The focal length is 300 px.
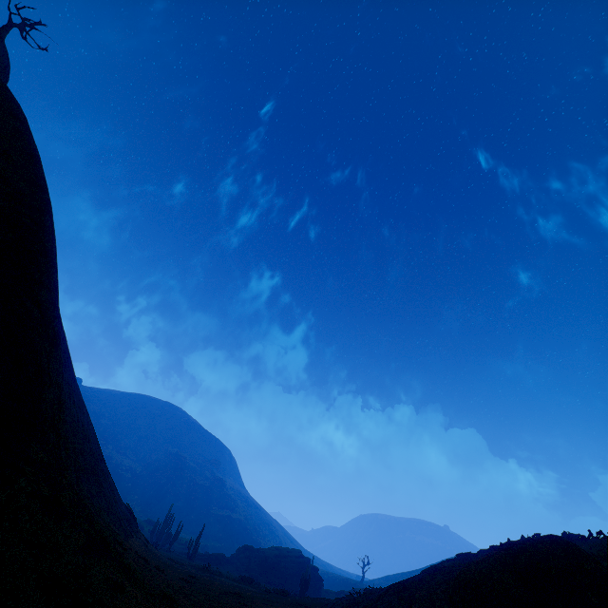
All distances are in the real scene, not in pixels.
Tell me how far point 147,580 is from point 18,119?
15.0 meters

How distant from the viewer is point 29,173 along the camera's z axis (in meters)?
10.3

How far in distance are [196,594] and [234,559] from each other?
49193mm

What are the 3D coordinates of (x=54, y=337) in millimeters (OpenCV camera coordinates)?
(-7069, 956, 8617)

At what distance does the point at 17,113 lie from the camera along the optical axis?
424 inches

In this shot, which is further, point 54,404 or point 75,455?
point 75,455

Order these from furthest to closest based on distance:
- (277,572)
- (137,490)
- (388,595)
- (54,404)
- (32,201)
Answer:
(137,490), (277,572), (388,595), (32,201), (54,404)

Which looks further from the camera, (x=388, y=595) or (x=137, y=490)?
(x=137, y=490)

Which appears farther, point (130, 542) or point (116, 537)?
point (130, 542)

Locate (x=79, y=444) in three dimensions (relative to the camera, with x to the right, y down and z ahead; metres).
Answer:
(-11.12, 6.94, 15.05)

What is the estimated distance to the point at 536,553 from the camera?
6895 mm

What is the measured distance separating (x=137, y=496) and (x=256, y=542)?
32642 millimetres

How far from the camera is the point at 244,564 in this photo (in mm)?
46344

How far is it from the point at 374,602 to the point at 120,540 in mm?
10413

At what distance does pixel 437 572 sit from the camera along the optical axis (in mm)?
12922

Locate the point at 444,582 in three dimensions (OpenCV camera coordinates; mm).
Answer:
(5265, 10476, 11422)

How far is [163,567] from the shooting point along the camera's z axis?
15797 millimetres

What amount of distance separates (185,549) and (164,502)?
2488 cm

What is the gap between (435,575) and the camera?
1260 centimetres

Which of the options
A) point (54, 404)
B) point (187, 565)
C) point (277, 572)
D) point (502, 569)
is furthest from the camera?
point (277, 572)

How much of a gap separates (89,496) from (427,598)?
13.5m

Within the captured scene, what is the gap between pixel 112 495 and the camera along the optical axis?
19234mm

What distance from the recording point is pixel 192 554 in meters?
38.6
